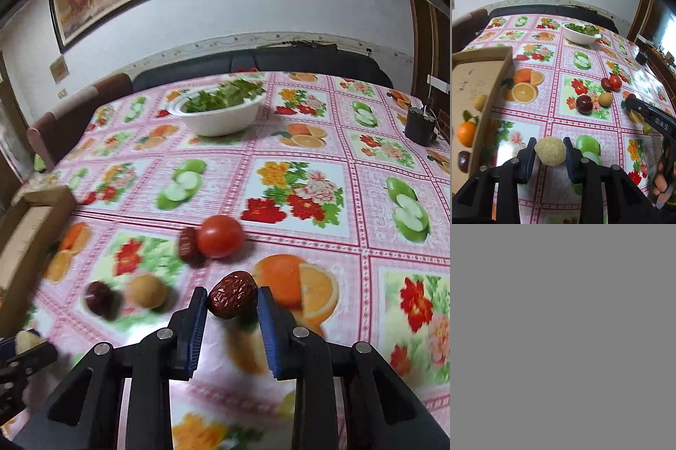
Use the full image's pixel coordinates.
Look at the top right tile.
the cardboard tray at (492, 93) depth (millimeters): 133
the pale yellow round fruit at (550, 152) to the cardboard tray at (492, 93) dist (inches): 4.3
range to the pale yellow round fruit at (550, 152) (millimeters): 93
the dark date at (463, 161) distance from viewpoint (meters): 0.085
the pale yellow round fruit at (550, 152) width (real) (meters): 0.028
